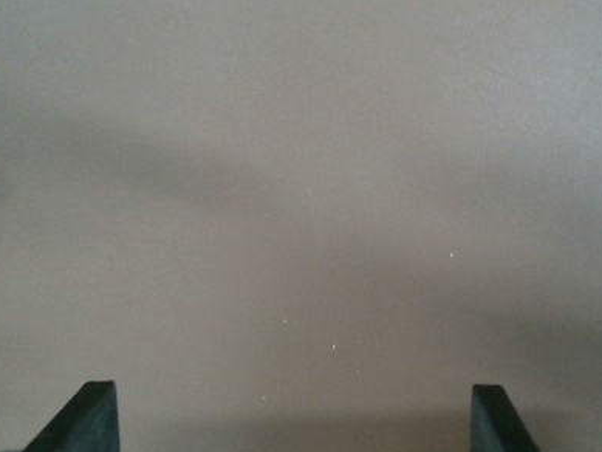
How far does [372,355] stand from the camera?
0.393 metres

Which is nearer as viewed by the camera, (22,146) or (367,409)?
(22,146)

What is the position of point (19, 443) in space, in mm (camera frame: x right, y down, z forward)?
(-190, 147, 423)

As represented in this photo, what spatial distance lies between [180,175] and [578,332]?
0.271m

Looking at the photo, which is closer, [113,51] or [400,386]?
[113,51]

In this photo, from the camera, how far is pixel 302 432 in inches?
16.22

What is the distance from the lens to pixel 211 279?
382mm

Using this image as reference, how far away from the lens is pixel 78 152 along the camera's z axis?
0.361 meters

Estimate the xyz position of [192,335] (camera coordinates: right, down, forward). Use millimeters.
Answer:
(-69, 69, 394)

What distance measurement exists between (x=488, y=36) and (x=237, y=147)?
0.520 ft

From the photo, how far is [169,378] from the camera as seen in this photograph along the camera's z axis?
1.324ft

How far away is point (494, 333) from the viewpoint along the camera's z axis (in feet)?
1.264

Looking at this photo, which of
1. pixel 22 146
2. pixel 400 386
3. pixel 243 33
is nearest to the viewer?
pixel 243 33

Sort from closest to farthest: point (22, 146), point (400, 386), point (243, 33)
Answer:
point (243, 33), point (22, 146), point (400, 386)

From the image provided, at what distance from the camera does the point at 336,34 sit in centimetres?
33.4

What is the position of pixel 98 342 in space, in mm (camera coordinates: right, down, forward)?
(-130, 75, 398)

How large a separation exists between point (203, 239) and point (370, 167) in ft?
0.365

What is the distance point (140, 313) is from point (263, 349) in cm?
8.2

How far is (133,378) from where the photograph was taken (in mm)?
404

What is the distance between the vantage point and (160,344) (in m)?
0.396

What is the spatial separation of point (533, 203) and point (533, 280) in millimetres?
51
